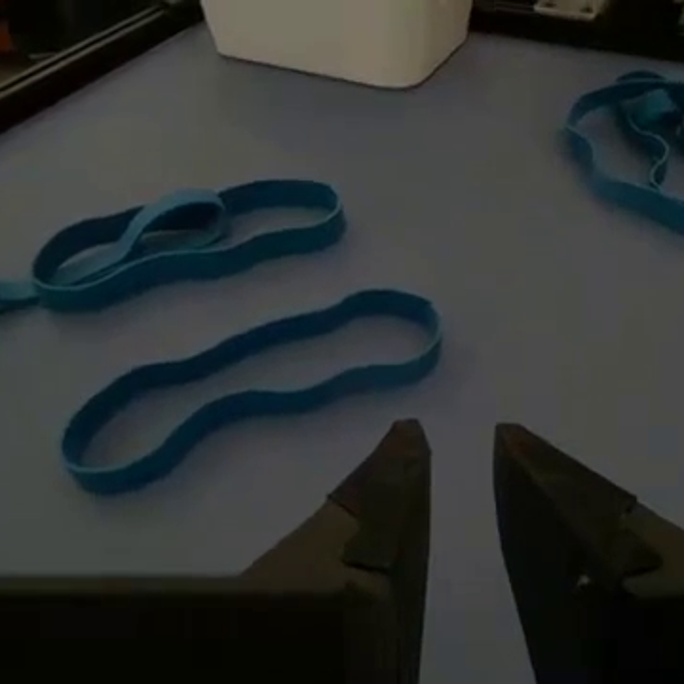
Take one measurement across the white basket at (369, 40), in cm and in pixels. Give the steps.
Actual size ≈ 18.9 cm
Edges: (215, 43), (460, 43)
Apparent size = 460 - 215 = 245 px
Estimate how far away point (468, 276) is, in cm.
29.9
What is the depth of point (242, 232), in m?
0.32
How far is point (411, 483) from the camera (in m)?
0.08
